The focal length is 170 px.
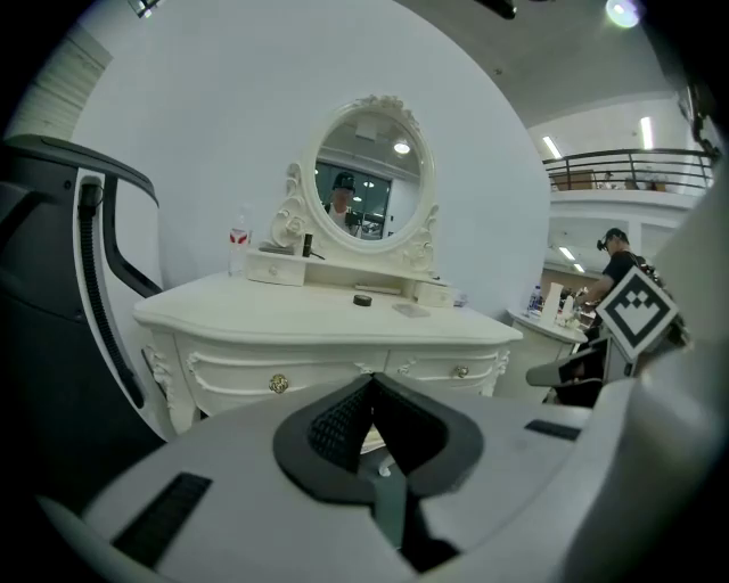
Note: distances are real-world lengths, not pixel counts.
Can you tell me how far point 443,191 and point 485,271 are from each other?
1.663 feet

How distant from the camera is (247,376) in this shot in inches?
8.87

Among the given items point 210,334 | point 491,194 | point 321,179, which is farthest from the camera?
point 491,194

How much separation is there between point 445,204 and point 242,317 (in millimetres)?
848

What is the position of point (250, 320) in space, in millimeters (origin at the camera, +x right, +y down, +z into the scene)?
(-192, 49, 249)

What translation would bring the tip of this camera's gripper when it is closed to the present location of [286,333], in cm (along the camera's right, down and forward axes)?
(-13.1, 1.1, 13.5)

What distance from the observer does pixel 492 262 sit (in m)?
0.869

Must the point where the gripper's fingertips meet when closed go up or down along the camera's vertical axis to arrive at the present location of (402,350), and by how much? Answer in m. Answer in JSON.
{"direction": "down", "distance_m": 0.064}

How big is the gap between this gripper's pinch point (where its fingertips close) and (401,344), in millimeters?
219

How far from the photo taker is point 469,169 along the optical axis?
0.698 meters

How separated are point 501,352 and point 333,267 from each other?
617 mm

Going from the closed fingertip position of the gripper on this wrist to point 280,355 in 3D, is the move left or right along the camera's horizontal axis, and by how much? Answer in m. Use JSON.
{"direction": "left", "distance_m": 0.140}

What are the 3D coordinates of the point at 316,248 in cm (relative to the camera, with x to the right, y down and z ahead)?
(-18.1, -15.0, 59.0)

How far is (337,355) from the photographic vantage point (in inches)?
11.03

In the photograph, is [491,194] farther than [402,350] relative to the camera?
Yes

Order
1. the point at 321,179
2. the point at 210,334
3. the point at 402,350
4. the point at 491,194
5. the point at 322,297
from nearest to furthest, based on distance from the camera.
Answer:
the point at 210,334
the point at 402,350
the point at 322,297
the point at 321,179
the point at 491,194

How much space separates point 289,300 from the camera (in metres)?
0.380

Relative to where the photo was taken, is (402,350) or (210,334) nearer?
(210,334)

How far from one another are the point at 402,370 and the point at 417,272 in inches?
18.71

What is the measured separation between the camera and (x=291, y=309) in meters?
0.333

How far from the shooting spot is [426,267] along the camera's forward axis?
28.60 inches

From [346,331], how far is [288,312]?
12.3cm

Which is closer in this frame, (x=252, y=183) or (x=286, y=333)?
(x=286, y=333)

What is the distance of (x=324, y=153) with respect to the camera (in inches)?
21.30

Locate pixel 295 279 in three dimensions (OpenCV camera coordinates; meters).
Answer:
(-0.216, -0.035, 0.500)

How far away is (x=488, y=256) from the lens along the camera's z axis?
33.33 inches

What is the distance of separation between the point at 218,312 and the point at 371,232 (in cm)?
57.8
